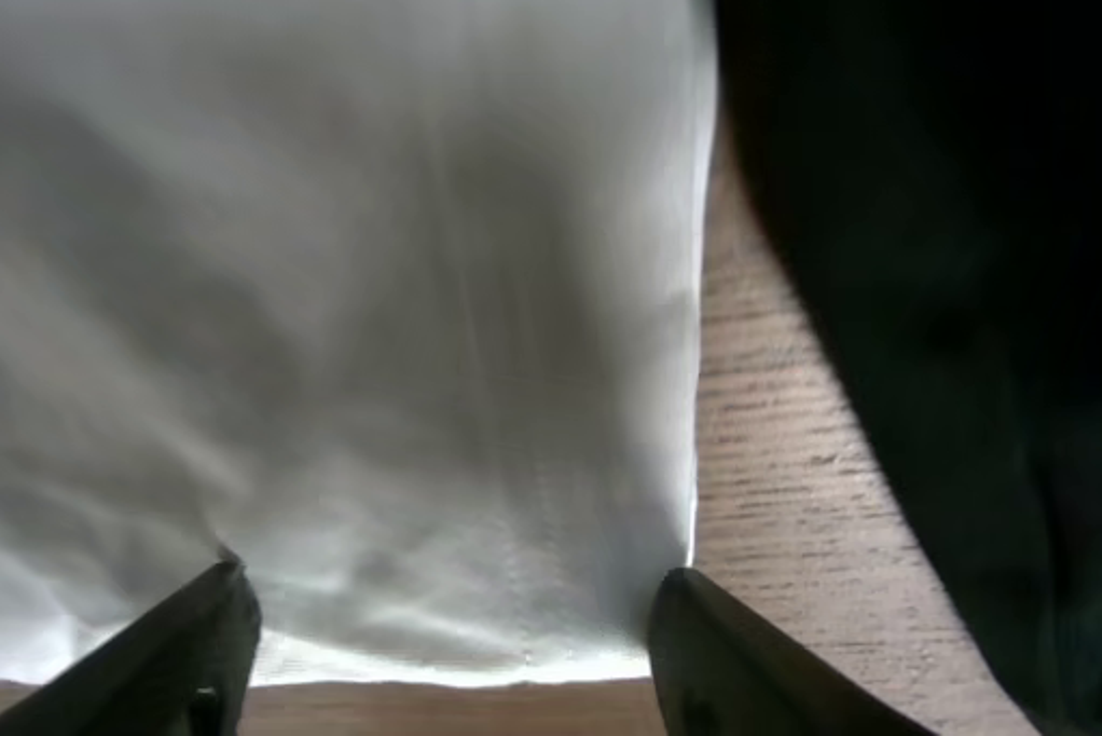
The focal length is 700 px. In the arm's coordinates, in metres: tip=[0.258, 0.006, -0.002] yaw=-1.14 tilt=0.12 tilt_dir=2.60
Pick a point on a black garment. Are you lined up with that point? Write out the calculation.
Black garment: at (934, 78)
Going straight down, the gripper lands at: (452, 585)
Error right in the image ≈ 0.039 m
Error up in the image ≈ 0.068 m
Image right, in the arm's axes = (cos(yaw), sin(yaw)) = (cos(-1.14), sin(-1.14)) = (0.418, -0.909)
Image up, in the arm's axes = (-sin(yaw), cos(yaw)) = (0.909, 0.418)
Move = error right × image right + error up × image up = 0.039 × (0.418, -0.909) + 0.068 × (0.909, 0.418) = (0.078, -0.007) m
Target = tip + move = (0.258, 0.006) + (0.078, -0.007) = (0.336, -0.001) m
Distance to move = √(0.078² + (-0.007)²) = 0.078 m
Lined up (within 0.02 m)? 0.078 ≥ 0.02, so no
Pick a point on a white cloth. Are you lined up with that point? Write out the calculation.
White cloth: at (233, 225)
Going straight down, the gripper lands at: (452, 585)
Error right in the image ≈ -0.025 m
Error up in the image ≈ 0.050 m
Image right, in the arm's axes = (cos(yaw), sin(yaw)) = (cos(-1.14), sin(-1.14)) = (0.418, -0.909)
Image up, in the arm's axes = (-sin(yaw), cos(yaw)) = (0.909, 0.418)
Move = error right × image right + error up × image up = -0.025 × (0.418, -0.909) + 0.050 × (0.909, 0.418) = (0.035, 0.044) m
Target = tip + move = (0.258, 0.006) + (0.035, 0.044) = (0.293, 0.050) m
Distance to move = √(0.035² + 0.044²) = 0.056 m
Lined up (within 0.02 m)? 0.056 ≥ 0.02, so no
